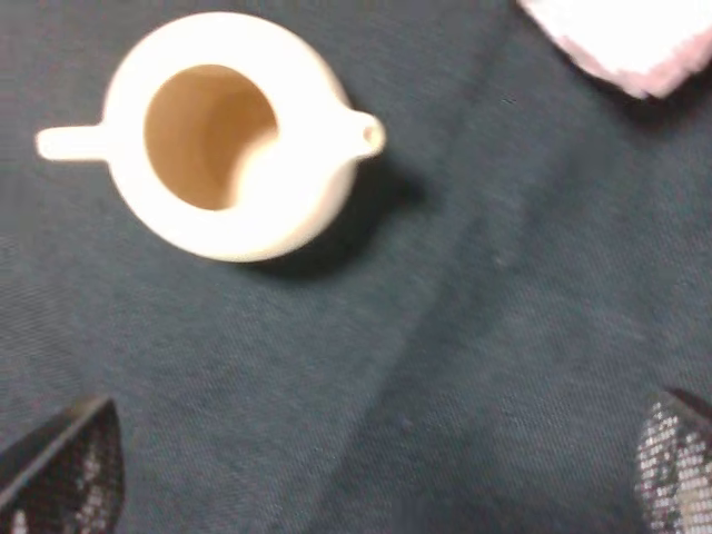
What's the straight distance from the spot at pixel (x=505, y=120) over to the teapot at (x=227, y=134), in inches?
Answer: 4.5 in
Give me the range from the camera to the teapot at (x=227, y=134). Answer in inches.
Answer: 11.1 in
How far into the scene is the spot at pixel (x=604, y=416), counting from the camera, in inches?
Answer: 11.2 in
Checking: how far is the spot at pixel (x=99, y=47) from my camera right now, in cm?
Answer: 28.2 cm
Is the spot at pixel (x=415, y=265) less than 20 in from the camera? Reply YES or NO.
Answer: YES
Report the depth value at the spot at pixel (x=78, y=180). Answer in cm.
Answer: 29.1 cm
